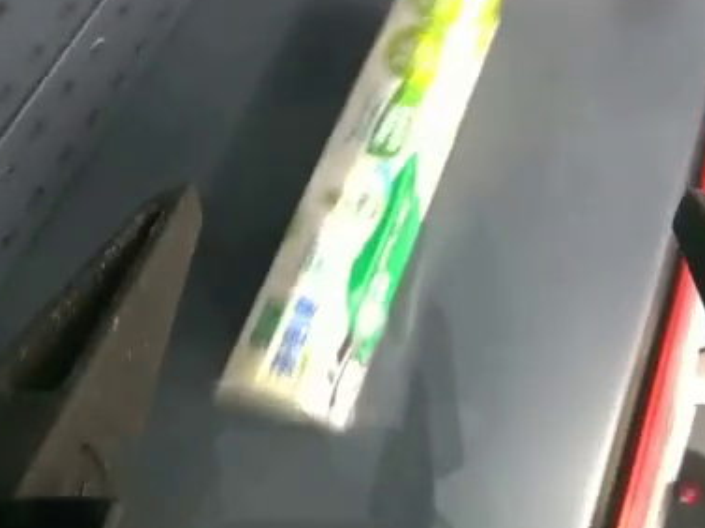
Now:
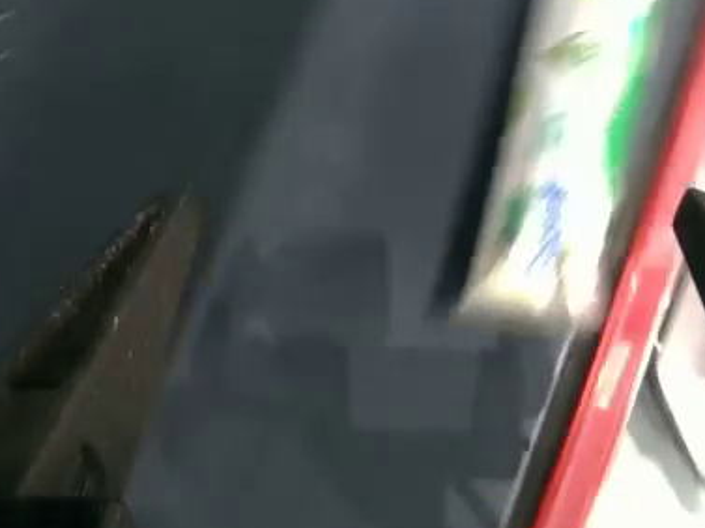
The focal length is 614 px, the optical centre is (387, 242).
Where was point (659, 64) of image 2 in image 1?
[645, 309]
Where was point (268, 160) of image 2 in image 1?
hidden
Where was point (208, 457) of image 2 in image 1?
out of view
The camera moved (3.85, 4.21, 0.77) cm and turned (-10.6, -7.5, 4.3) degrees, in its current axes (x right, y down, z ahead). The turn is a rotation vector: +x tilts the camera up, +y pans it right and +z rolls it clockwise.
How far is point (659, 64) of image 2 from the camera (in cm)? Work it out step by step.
Match in image 1: (645, 309)
Lens distortion: small
With the camera's turn undone = (645, 309) rotated by (10.6, 7.5, -4.3) degrees = (746, 172)
Shift in y = 172 − 64 = 108 px
Pixels from centre = 172 − 242 = -70 px
Depth = (focal length × move down − pixels from centre × move ahead) / shift = (614 × 4.21 − (-70) × 0.77) / 108 = (2584.94 − (-53.9)) / 108 = 2638.84 / 108 = 24.4 cm
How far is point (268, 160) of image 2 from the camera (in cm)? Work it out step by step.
Match in image 1: hidden, so can't triangulate
Estimated depth ≈ 24.8 cm
